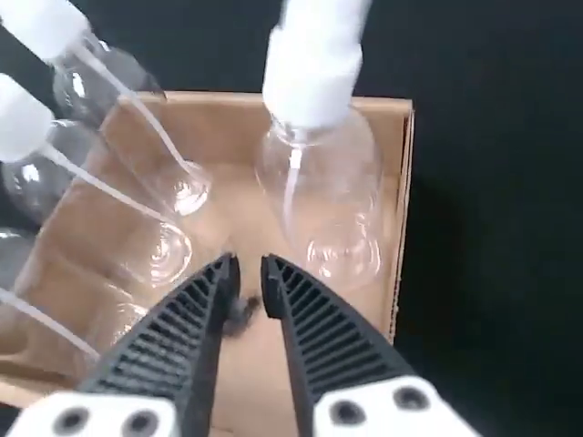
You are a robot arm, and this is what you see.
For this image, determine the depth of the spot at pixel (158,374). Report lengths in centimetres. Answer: 8.8 cm
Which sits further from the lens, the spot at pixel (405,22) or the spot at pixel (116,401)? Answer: the spot at pixel (405,22)
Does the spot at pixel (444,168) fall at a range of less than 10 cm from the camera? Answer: no
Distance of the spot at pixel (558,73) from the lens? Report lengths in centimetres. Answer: 24.4 cm
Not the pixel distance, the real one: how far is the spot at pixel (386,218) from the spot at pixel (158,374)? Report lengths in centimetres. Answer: 15.7 cm
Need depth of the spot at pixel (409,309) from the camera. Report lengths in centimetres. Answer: 19.3 cm
